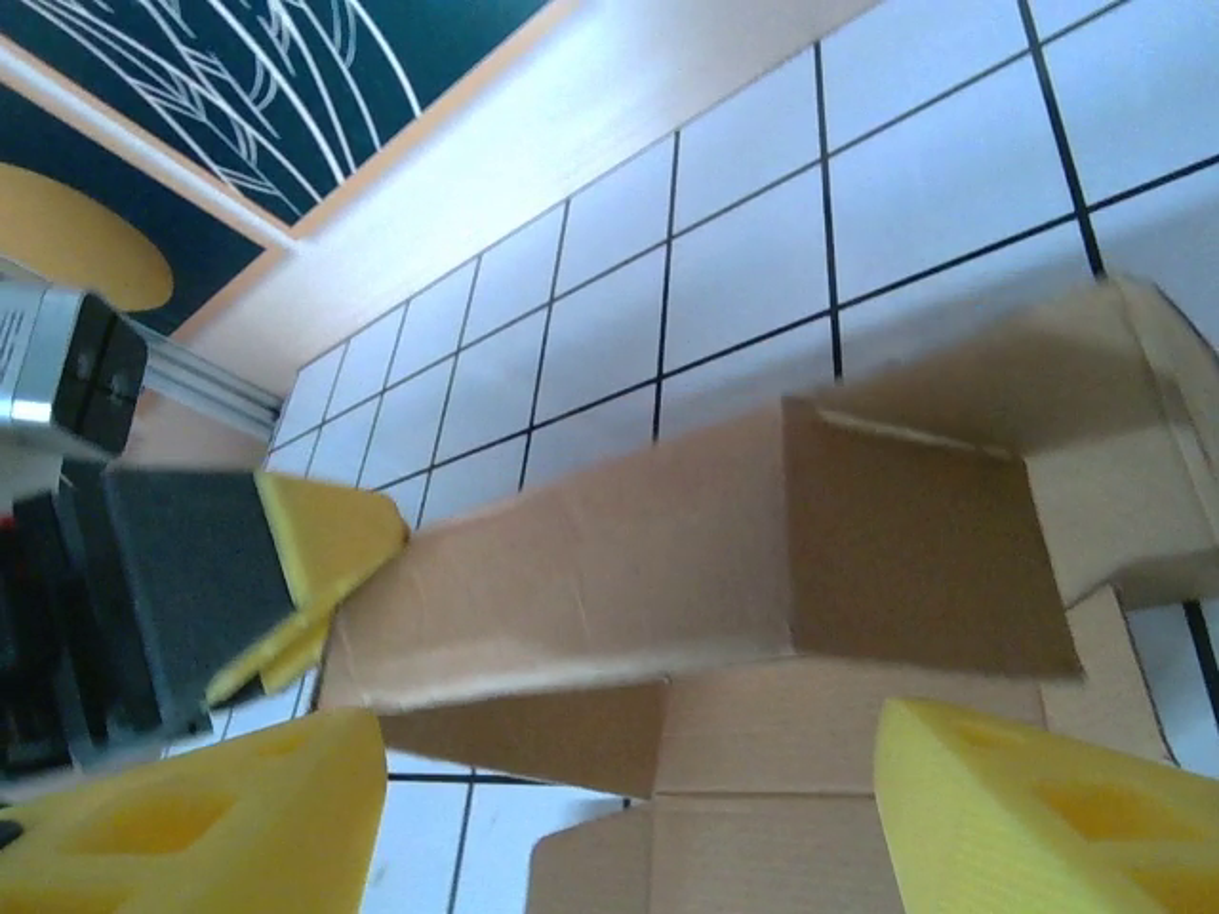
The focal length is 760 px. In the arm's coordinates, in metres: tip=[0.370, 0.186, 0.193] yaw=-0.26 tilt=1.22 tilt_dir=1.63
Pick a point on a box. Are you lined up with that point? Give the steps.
Box: at (699, 661)
Going straight down, the gripper lands at: (1054, 885)
Gap right in the picture ≈ -0.009 m
Gap up in the picture ≈ 0.020 m
Picture right, in the arm's axes = (cos(yaw), sin(yaw)) = (cos(-0.26), sin(-0.26)) = (0.966, -0.257)
Picture up, in the arm's axes = (-sin(yaw), cos(yaw)) = (0.257, 0.966)
Move = gap right × picture right + gap up × picture up = -0.009 × (0.966, -0.257) + 0.020 × (0.257, 0.966) = (-0.004, 0.022) m
New position = tip + move = (0.370, 0.186) + (-0.004, 0.022) = (0.366, 0.208) m
Length of the move = √((-0.004)² + 0.022²) = 0.022 m
Lined up (within 0.02 m)? 0.022 ≥ 0.02, so no
